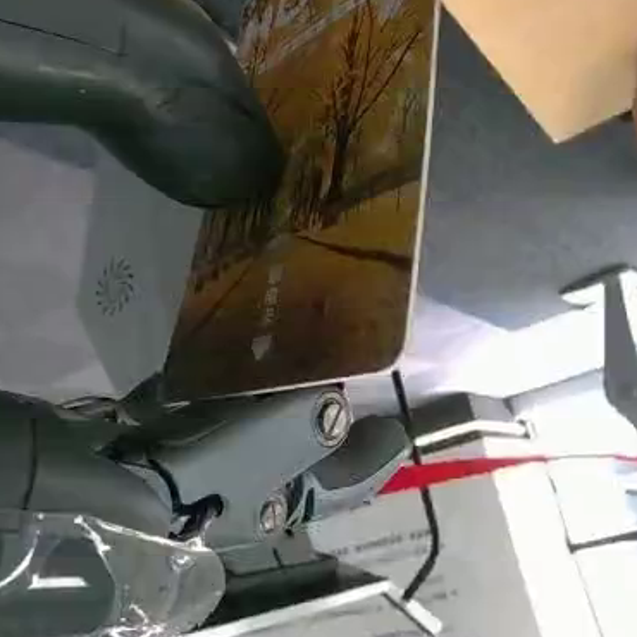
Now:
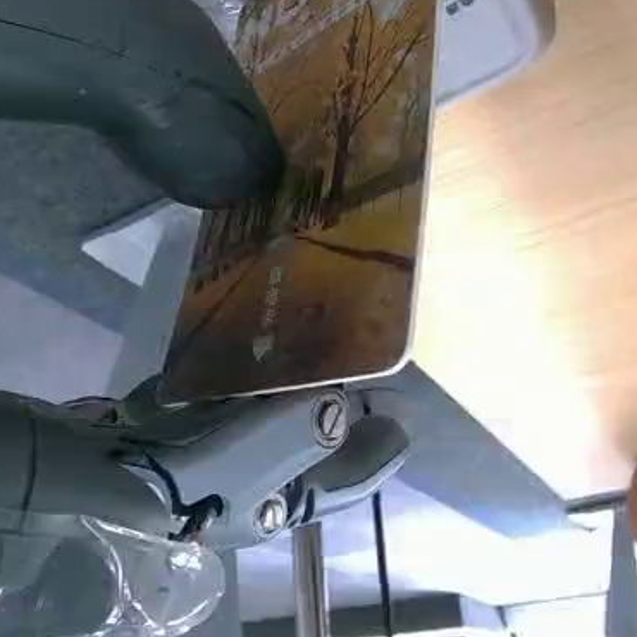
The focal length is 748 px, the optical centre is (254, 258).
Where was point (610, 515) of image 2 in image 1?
[601, 288]
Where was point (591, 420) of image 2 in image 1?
[572, 5]
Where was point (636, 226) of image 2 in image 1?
out of view
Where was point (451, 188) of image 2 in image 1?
out of view
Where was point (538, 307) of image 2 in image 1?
out of view
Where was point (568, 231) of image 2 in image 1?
out of view
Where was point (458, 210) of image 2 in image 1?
out of view
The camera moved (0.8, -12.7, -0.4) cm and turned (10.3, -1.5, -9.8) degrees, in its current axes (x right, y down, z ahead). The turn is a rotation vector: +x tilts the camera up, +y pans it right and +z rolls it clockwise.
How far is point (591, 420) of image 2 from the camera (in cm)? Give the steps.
In image 1: (572, 5)
Lens distortion: small
With the camera's turn undone = (572, 5) rotated by (-10.3, 1.5, 9.8) degrees = (610, 202)
Parallax in y = 202 - 420 = -218 px
Pixels from centre = 202 - 258 = -56 px
Depth = (focal length · move down - pixels from centre · move ahead) / parallax = (748 · (-12.7) - (-56) · (-0.4)) / (-218) = (-9499.6 - 22.4) / (-218) = -9522 / (-218) = 43.7 cm
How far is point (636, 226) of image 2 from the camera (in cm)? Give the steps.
In image 1: out of view, so can't triangulate
Estimated depth ≈ 27.4 cm
